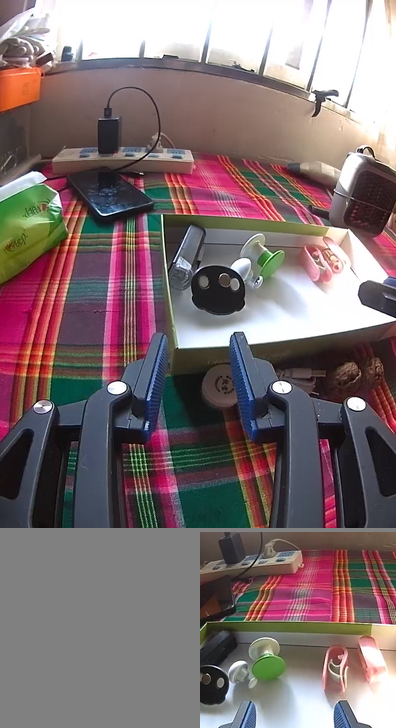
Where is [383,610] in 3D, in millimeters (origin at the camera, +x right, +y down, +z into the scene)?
(120, -29, 286)

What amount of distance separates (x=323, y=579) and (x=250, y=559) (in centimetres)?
18.5

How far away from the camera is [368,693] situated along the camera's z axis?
187 millimetres

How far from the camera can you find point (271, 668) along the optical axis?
8.12 inches

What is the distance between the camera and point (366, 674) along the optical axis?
0.197 m

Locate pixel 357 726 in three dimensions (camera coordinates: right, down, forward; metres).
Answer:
(0.028, 0.044, 0.089)

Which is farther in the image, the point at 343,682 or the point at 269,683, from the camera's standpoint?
the point at 269,683

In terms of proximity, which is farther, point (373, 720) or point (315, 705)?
point (315, 705)

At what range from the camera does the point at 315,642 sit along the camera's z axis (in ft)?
0.786

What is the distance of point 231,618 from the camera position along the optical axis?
325mm

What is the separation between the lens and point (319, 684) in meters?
0.205

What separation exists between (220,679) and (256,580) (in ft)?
0.876

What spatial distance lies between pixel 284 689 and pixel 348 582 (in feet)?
0.785

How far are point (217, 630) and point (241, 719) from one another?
193 mm

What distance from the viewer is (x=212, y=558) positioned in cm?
61.9

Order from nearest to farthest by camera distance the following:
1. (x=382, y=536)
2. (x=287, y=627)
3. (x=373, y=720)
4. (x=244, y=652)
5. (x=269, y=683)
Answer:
1. (x=373, y=720)
2. (x=269, y=683)
3. (x=287, y=627)
4. (x=244, y=652)
5. (x=382, y=536)

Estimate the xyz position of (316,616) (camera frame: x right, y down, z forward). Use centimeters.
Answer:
(2.6, -1.8, 29.3)

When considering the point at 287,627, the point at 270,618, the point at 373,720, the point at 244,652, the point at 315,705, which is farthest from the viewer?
the point at 270,618

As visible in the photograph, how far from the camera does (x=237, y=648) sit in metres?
0.263

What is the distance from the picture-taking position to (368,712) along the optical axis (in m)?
0.171

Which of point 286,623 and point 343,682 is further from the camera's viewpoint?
point 286,623

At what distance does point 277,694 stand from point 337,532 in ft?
1.504

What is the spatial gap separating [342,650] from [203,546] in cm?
58.9
